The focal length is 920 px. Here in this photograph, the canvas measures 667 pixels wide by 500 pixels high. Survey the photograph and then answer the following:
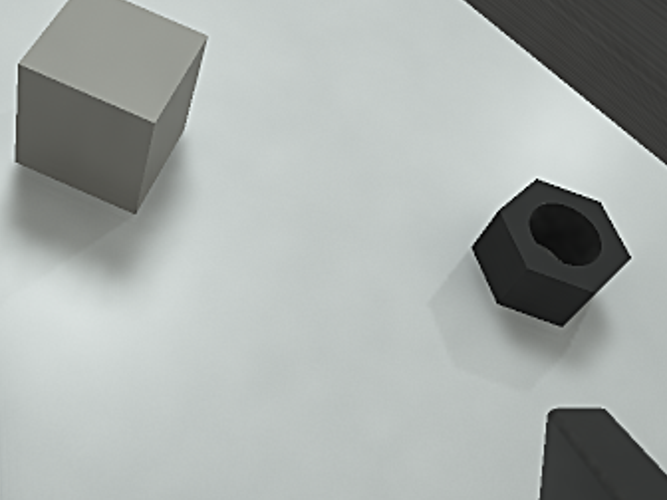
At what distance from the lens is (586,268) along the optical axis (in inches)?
11.44

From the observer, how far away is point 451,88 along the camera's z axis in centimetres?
35.5

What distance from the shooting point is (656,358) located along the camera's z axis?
1.004 feet

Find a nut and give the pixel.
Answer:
[558,233]

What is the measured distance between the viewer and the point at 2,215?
0.855ft

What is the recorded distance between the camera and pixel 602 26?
642 mm

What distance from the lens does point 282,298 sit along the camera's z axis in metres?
0.274

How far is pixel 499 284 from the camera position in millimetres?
297
